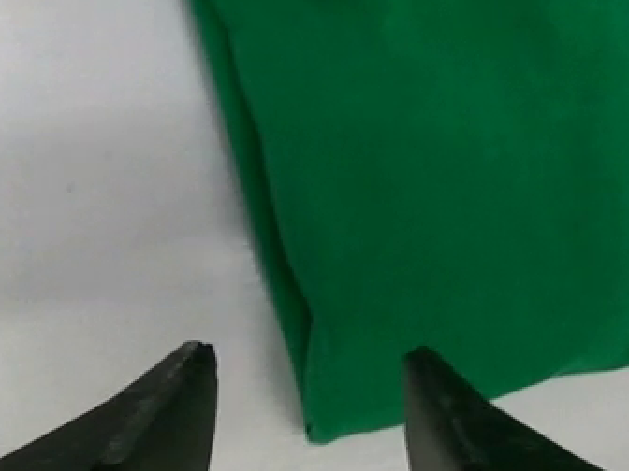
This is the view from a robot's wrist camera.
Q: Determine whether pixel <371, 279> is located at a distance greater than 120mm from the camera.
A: yep
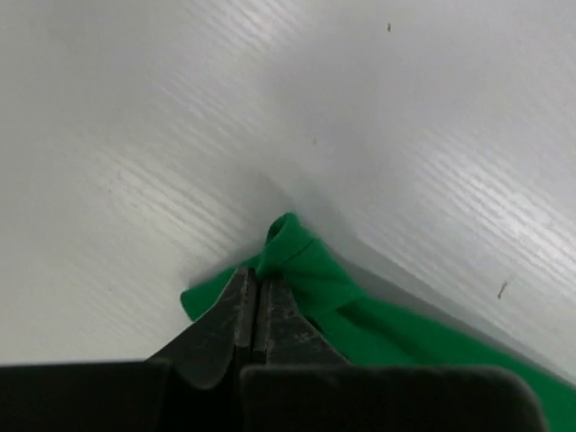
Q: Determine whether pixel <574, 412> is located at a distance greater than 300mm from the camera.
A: nope
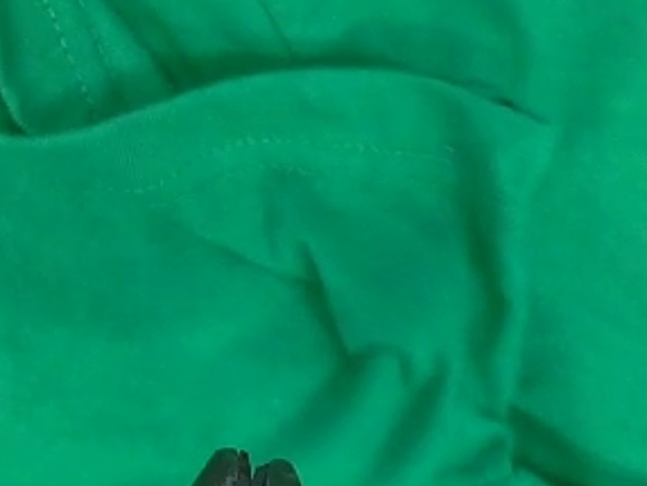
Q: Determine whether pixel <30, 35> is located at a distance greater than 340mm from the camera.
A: nope
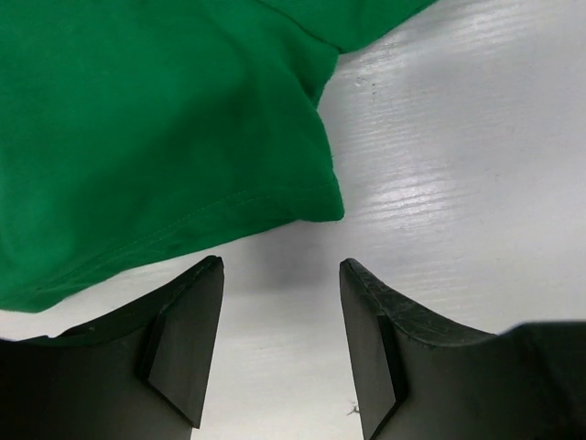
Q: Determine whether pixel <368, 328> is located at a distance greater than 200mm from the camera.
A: nope
